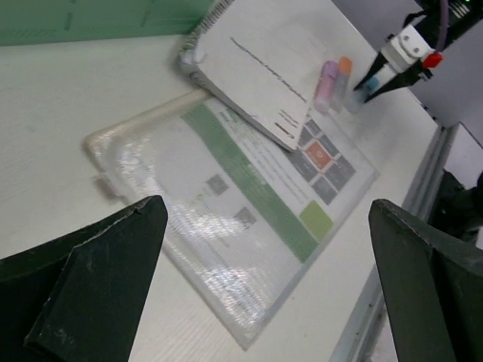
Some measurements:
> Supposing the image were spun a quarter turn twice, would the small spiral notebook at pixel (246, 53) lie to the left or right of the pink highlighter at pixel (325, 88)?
Right.
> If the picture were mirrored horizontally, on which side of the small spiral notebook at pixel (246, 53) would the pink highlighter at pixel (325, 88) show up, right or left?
Left.
